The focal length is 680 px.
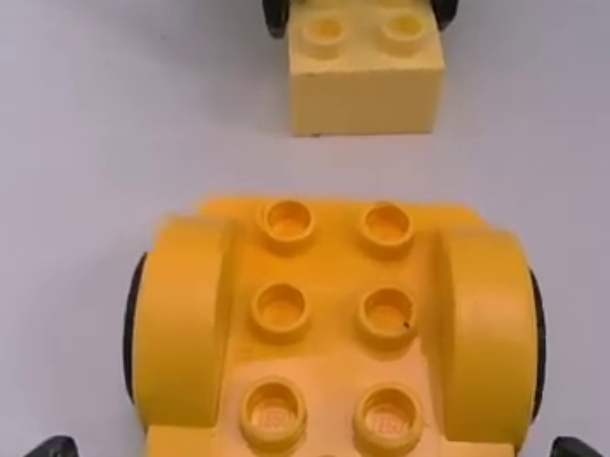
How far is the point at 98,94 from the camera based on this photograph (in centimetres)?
16.3

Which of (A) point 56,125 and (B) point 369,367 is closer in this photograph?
(B) point 369,367

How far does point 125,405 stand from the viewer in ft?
0.387

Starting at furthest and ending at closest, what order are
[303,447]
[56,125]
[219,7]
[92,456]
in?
[219,7] → [56,125] → [92,456] → [303,447]

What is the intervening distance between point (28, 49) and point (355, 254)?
0.366 feet

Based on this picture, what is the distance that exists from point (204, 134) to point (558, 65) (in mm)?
89

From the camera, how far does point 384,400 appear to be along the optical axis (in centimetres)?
9.6

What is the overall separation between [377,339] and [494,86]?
8.9 centimetres

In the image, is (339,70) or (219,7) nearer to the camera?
(339,70)

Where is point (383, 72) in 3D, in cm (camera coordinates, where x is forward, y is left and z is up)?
(13.7, -1.6, 3.2)

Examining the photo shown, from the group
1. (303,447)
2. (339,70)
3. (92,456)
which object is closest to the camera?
(303,447)

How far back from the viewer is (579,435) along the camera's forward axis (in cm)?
11.4

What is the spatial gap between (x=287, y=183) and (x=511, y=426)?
0.073m

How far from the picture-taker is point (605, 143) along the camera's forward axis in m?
0.152

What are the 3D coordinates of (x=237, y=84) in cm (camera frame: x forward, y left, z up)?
(16.4, 1.6, 3.5)

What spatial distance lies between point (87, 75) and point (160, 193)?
0.043 m

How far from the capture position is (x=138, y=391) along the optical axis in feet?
0.314

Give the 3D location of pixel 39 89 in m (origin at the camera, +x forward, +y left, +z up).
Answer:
(0.164, 0.064, 0.034)

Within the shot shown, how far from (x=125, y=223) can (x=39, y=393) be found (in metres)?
0.038

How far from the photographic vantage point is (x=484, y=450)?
3.62 inches

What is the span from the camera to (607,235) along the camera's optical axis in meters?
0.138

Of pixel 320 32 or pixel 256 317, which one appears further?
pixel 320 32

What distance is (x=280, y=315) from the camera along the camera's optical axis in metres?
0.105
